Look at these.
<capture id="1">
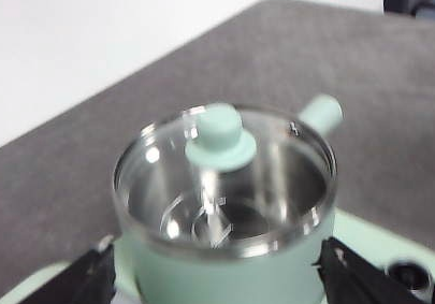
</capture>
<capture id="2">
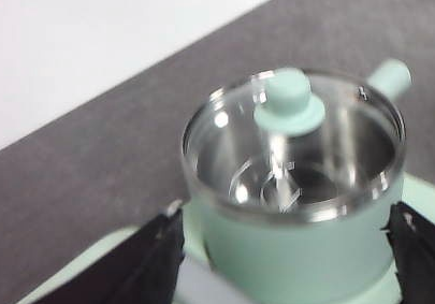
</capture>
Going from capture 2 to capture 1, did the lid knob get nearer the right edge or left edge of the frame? left edge
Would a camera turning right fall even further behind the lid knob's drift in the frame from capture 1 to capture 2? no
